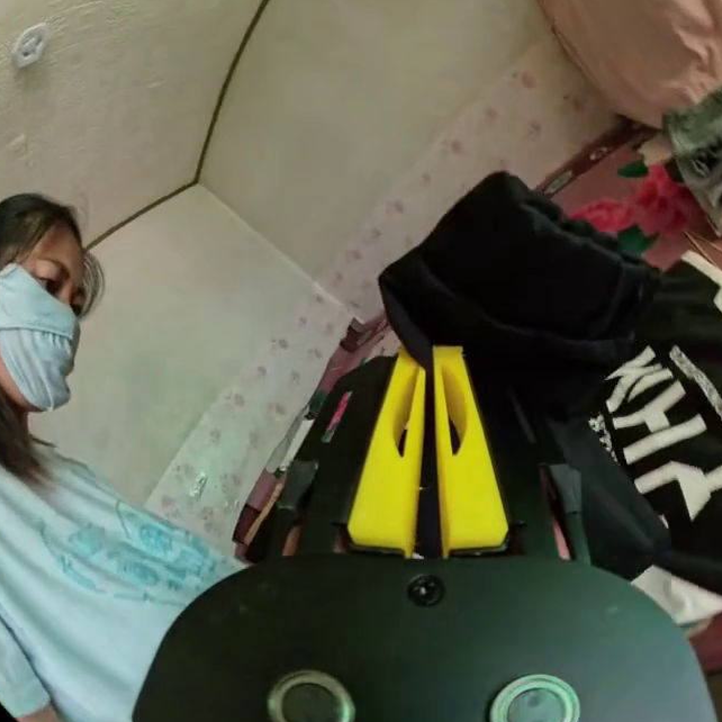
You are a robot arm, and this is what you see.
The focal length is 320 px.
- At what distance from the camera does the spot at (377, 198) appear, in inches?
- The depth is 77.8 in.
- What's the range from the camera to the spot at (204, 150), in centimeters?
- Close to 223.4 cm.
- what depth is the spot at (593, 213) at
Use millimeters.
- Looks like 837 mm.
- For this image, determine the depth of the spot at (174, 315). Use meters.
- I'd estimate 2.107 m.
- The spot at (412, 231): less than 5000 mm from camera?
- Yes
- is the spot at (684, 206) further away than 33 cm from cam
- Yes
